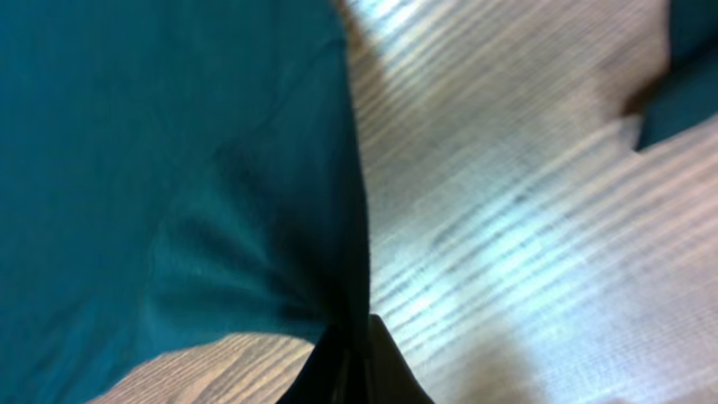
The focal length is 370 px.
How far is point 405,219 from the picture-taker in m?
0.192

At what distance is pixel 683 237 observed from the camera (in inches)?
7.08

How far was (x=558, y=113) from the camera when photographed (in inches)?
6.49

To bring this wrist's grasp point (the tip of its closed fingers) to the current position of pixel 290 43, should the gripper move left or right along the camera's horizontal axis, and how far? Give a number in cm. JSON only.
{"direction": "left", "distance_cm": 3.0}

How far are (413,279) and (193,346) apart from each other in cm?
15.5

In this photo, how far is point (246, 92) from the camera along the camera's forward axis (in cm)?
18.1

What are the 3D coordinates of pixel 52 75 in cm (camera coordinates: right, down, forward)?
(-15.7, -6.5, 18.7)

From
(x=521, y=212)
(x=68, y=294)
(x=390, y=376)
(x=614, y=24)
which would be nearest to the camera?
(x=390, y=376)

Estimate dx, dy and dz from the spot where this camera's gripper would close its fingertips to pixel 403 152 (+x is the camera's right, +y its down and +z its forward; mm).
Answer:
(24, -59, 84)

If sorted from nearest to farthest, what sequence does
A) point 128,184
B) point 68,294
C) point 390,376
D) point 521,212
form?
point 390,376 → point 521,212 → point 128,184 → point 68,294

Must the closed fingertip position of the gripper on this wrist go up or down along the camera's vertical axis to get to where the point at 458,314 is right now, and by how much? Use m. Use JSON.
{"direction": "down", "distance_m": 0.031}

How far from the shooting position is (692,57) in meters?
0.146

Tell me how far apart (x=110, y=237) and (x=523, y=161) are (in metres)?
0.241

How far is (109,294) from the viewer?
240 millimetres

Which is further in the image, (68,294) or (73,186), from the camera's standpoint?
(68,294)

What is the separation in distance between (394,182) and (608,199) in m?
0.105

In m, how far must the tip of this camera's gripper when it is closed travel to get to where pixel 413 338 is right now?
0.139

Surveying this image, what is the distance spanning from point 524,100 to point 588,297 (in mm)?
116

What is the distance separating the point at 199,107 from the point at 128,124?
43 millimetres

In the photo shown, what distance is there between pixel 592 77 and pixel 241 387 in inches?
10.84

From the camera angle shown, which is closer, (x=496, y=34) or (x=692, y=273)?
(x=496, y=34)

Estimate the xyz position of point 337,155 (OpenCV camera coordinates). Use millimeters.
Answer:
(-9, -23, 185)

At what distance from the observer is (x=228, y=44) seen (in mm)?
171

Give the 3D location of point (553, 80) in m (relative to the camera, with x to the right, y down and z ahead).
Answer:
(0.088, -0.053, 0.160)

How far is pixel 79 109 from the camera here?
0.193 metres

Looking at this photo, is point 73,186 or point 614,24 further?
point 73,186

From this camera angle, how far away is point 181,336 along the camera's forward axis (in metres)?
0.242
